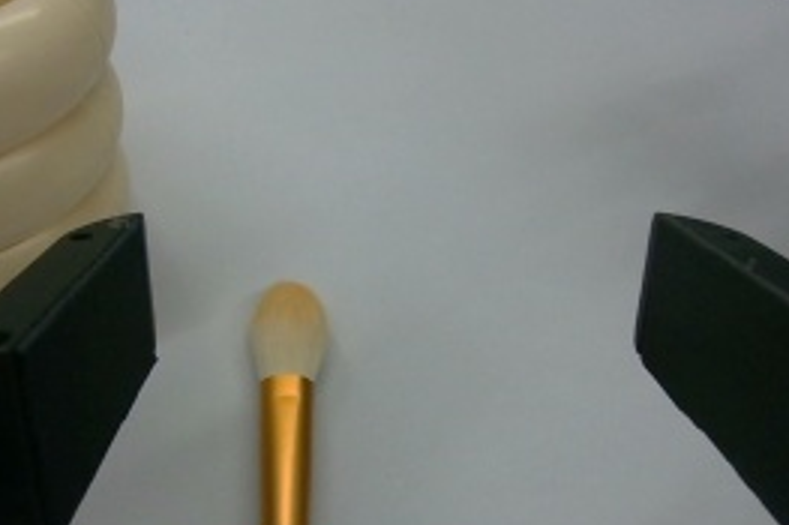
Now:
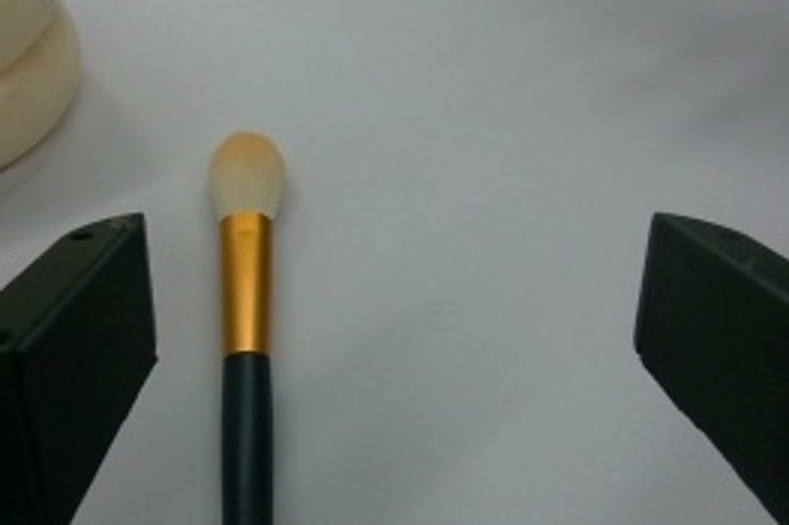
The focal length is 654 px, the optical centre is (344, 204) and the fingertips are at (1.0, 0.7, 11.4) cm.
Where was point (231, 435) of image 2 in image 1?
out of view
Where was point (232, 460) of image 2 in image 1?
out of view
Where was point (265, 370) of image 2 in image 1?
out of view
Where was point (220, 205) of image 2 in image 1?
[262, 362]
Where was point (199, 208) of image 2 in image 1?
[239, 358]
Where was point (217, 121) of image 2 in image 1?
[259, 261]
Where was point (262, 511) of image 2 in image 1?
out of view
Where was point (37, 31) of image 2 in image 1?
[96, 178]
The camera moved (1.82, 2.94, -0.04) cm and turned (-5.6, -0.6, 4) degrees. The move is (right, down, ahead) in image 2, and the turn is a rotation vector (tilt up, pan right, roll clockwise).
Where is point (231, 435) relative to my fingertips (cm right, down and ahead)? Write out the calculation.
Same point in image 1: out of view, so can't triangulate
Depth ≈ 15.8 cm
Right of the camera = (x - centre x) × depth / focal length = (231 - 344) × 15.8 / 654 = -2.7 cm
Down from the camera = (y - centre y) × depth / focal length = (435 - 204) × 15.8 / 654 = 5.6 cm
From the fingertips = (right, down, depth) - fingertips = (-2.7, 5.6, 15.8) - (1.0, 0.7, 11.4) = (-3.7, 4.9, 4.4) cm
Between the fingers? no
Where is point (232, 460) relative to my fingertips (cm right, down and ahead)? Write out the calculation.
Same point in image 1: out of view, so can't triangulate
Depth ≈ 15.4 cm
Right of the camera = (x - centre x) × depth / focal length = (232 - 344) × 15.4 / 654 = -2.6 cm
Down from the camera = (y - centre y) × depth / focal length = (460 - 204) × 15.4 / 654 = 6.0 cm
From the fingertips = (right, down, depth) - fingertips = (-2.6, 6.0, 15.4) - (1.0, 0.7, 11.4) = (-3.6, 5.3, 4.0) cm
Between the fingers? no
